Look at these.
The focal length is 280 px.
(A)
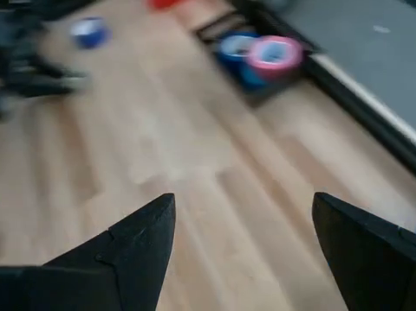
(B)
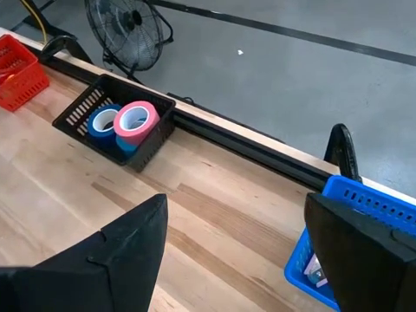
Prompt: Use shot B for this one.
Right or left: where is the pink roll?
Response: Left

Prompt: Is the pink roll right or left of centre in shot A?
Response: Right

